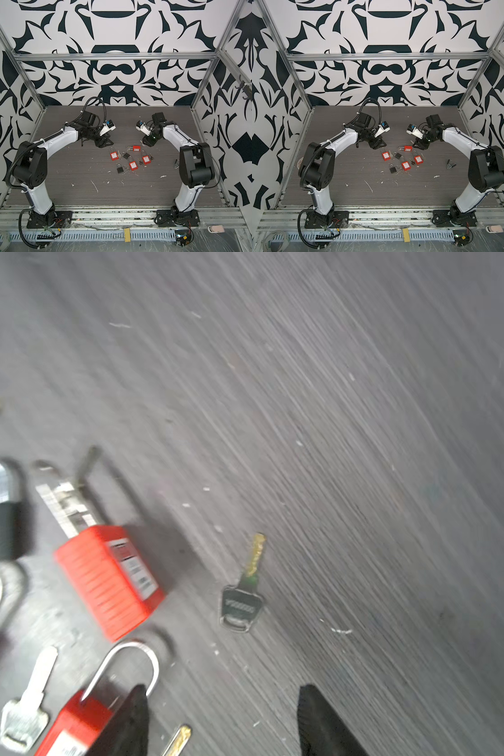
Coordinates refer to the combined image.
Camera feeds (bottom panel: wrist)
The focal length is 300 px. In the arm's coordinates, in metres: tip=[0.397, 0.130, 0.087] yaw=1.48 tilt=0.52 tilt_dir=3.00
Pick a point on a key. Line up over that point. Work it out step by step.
Key: at (242, 597)
Spot straight below the gripper: (218, 627)
Offset right in the picture ≈ 0.014 m
Offset up in the picture ≈ 0.016 m
Picture right, in the arm's axes = (cos(yaw), sin(yaw)) = (cos(1.48), sin(1.48)) = (0.091, 0.996)
Picture up, in the arm's axes = (-sin(yaw), cos(yaw)) = (-0.996, 0.091)
Move = offset right × picture right + offset up × picture up = 0.014 × (0.091, 0.996) + 0.016 × (-0.996, 0.091) = (-0.015, 0.015) m
New position = tip + move = (0.397, 0.130) + (-0.015, 0.015) = (0.382, 0.145) m
Distance to move = √((-0.015)² + 0.015²) = 0.021 m
Lined up to begin with (within 0.02 m)? 0.021 ≥ 0.02, so no
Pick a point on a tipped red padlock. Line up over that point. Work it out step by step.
Tipped red padlock: at (112, 580)
Spot straight below the gripper: (218, 627)
Offset right in the picture ≈ -0.046 m
Offset up in the picture ≈ 0.030 m
Picture right, in the arm's axes = (cos(yaw), sin(yaw)) = (cos(1.48), sin(1.48)) = (0.091, 0.996)
Picture up, in the arm's axes = (-sin(yaw), cos(yaw)) = (-0.996, 0.091)
Move = offset right × picture right + offset up × picture up = -0.046 × (0.091, 0.996) + 0.030 × (-0.996, 0.091) = (-0.034, -0.043) m
New position = tip + move = (0.397, 0.130) + (-0.034, -0.043) = (0.363, 0.087) m
Distance to move = √((-0.034)² + (-0.043)²) = 0.055 m
Lined up to begin with (within 0.02 m)? 0.055 ≥ 0.02, so no
